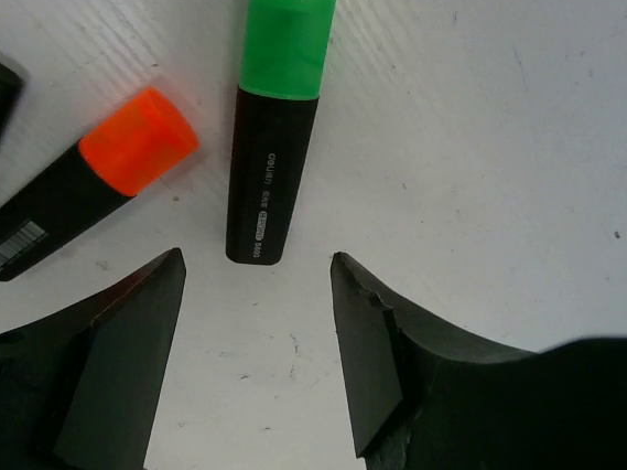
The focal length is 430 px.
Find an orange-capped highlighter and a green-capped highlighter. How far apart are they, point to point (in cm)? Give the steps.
Orange-capped highlighter: at (87, 183), depth ≈ 15.0 cm
Green-capped highlighter: at (274, 123), depth ≈ 14.2 cm
Gap in the image plane ≈ 6.8 cm
Depth gap = 15.0 - 14.2 = 0.8 cm
Total distance = √(gap in the image plane² + depth gap²) = √(6.8² + 0.8²) = 6.8 cm
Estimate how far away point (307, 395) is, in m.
0.249
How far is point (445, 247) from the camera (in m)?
0.196
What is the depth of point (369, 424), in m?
0.091
